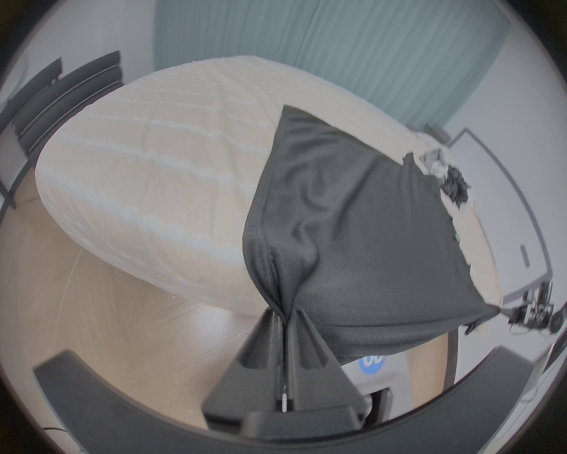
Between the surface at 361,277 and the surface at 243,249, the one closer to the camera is the surface at 243,249.
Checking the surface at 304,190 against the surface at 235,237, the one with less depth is the surface at 235,237.
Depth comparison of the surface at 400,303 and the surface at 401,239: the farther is the surface at 401,239.
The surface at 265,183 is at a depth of 0.180 meters.
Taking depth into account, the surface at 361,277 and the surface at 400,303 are 0.076 meters apart.
